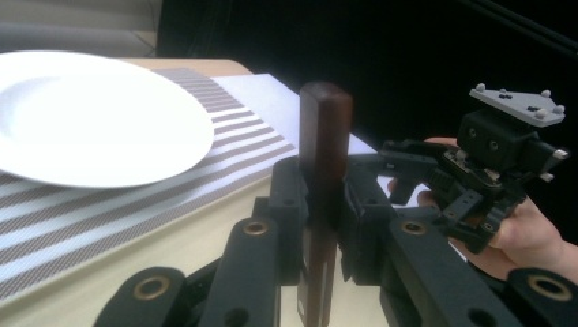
Question: Pixel (120, 183) or pixel (337, 166): which one is nearer the camera?
(A) pixel (337, 166) (B) pixel (120, 183)
Answer: A

Question: how about pixel (372, 67), is it farther than 200 cm from the camera
(A) Yes (B) No
Answer: B

Question: I'd like to know which is nearer the camera: pixel (147, 221) or pixel (34, 286).
(A) pixel (147, 221) (B) pixel (34, 286)
Answer: B

Question: Which of pixel (60, 245) and pixel (457, 151) is the camera farther from?
(A) pixel (457, 151) (B) pixel (60, 245)
Answer: A

Question: Distance from pixel (120, 183) to pixel (337, 166)?
(A) 37 cm (B) 21 cm
Answer: B

